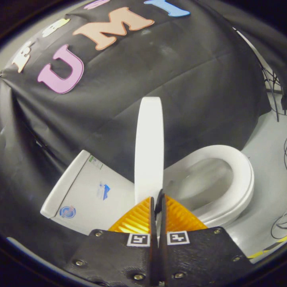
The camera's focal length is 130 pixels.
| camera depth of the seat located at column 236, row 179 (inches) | 11 |
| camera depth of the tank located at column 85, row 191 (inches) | 14 |
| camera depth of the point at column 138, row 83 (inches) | 23 |
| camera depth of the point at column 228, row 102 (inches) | 24 |
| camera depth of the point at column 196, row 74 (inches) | 21 |
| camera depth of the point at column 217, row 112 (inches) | 25 |
